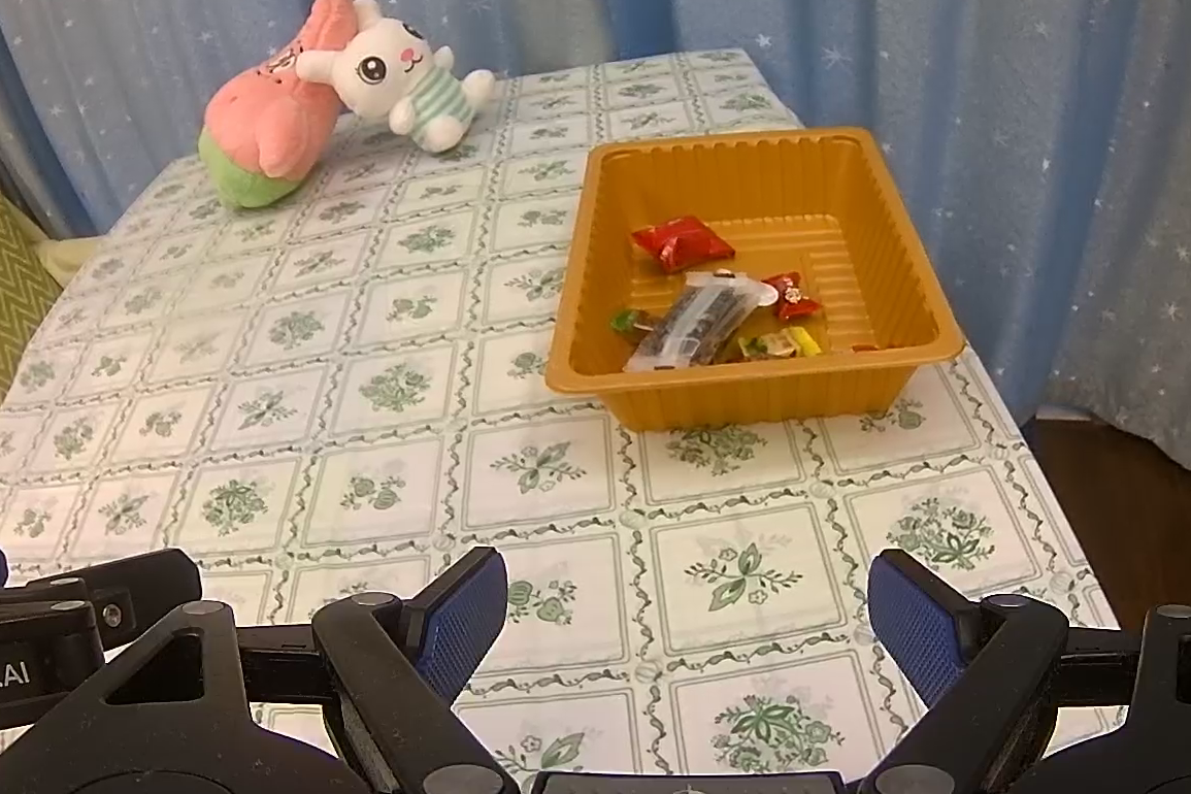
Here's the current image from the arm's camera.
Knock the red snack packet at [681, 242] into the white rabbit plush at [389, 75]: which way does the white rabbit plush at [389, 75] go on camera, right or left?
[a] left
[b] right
a
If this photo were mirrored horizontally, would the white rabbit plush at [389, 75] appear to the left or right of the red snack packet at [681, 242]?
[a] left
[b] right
b
